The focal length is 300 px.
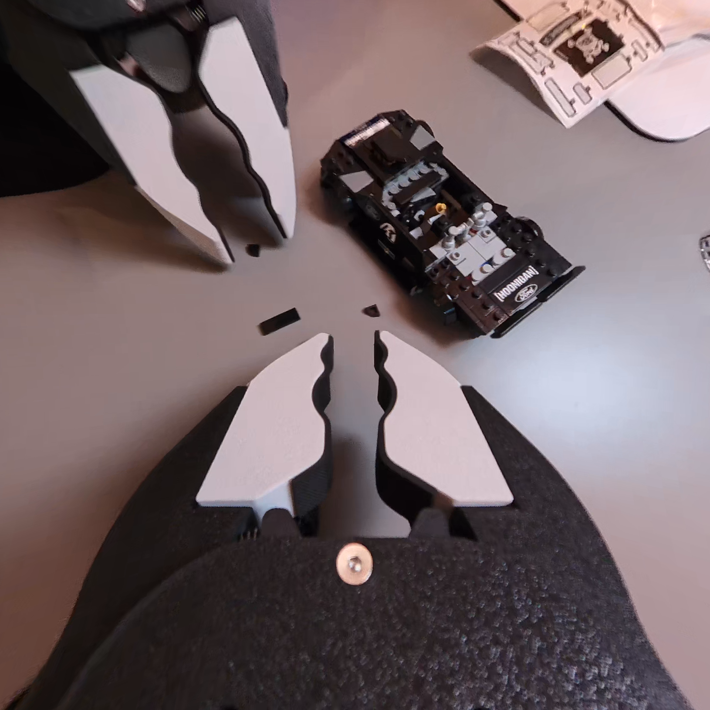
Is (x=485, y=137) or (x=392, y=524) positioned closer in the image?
(x=392, y=524)

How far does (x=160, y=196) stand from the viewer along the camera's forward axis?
0.491ft

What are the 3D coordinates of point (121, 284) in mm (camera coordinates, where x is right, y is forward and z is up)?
(-153, 195, 46)

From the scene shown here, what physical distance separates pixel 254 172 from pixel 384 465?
162 mm

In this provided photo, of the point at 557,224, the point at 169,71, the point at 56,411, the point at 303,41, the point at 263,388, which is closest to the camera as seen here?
the point at 263,388

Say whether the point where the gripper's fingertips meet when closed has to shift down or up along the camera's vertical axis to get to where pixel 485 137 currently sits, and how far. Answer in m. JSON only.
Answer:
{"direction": "up", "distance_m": 0.152}

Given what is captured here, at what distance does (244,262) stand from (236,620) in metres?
0.192

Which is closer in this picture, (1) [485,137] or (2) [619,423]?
(2) [619,423]

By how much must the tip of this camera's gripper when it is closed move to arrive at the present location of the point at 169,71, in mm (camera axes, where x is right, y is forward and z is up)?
(-93, 5, 134)

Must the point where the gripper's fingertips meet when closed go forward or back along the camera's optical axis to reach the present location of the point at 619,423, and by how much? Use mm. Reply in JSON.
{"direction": "forward", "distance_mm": 23}

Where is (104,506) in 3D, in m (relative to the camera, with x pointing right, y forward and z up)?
(-0.136, 0.162, -0.082)

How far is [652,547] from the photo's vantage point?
15.1 cm

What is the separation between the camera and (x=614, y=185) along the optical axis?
0.207 metres

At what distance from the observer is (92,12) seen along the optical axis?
110 mm

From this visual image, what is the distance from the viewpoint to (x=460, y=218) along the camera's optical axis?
0.557 ft

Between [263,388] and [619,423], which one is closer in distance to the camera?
[263,388]

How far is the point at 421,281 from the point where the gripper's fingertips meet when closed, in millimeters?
61

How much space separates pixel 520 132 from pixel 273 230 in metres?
0.195

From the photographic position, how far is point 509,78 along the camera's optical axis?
0.766 ft

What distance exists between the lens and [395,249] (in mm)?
182

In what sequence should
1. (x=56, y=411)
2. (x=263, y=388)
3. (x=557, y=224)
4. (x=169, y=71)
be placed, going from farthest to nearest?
(x=557, y=224) → (x=56, y=411) → (x=169, y=71) → (x=263, y=388)

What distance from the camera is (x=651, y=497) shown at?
157mm

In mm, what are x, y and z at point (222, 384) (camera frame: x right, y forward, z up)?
(-79, 177, -18)

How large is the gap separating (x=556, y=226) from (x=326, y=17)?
0.865 feet

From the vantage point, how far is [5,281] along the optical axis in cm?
19.7

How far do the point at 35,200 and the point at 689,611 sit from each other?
46.1 centimetres
